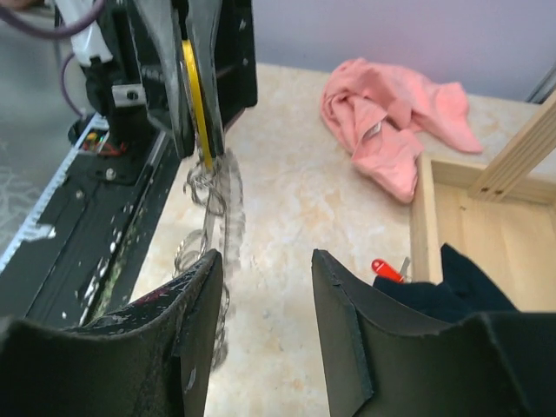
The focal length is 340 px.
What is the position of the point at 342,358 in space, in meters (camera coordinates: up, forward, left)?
(-0.040, 0.091, -0.017)

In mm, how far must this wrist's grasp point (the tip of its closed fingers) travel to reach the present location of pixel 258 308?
282

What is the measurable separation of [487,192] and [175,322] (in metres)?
0.56

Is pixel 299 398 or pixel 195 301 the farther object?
pixel 299 398

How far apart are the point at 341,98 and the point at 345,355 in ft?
1.83

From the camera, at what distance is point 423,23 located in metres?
0.65

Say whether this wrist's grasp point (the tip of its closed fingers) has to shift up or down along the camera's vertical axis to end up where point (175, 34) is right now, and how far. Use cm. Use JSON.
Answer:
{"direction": "up", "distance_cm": 8.8}

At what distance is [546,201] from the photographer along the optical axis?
529 mm

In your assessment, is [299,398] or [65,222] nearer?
[299,398]

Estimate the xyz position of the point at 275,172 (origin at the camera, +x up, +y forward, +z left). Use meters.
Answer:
(0.061, 0.537, 0.003)

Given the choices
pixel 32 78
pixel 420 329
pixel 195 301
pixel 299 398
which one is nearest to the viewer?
pixel 420 329

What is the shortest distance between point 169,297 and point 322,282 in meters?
0.05

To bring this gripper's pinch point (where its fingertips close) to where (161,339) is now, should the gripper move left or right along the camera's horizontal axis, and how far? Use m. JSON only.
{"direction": "left", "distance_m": 0.019}

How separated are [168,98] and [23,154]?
0.52m

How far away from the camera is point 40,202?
0.46m

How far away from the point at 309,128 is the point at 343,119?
6.2 cm

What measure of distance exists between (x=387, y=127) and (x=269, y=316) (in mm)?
359

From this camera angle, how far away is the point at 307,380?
0.37m

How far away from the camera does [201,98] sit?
0.12 metres

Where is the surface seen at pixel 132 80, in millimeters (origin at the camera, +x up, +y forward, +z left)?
(72, 186, 80)

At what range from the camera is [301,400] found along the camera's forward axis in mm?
361

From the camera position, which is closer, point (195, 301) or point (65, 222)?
point (195, 301)

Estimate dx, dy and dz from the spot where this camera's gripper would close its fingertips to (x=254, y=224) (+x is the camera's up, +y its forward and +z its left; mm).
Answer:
(2, 331, 28)

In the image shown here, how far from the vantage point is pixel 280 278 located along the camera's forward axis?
0.44 metres

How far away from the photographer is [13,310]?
0.38 meters

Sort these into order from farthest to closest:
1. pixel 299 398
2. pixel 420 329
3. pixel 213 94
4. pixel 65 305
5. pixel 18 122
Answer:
pixel 18 122, pixel 65 305, pixel 299 398, pixel 213 94, pixel 420 329

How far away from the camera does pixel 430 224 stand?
440mm
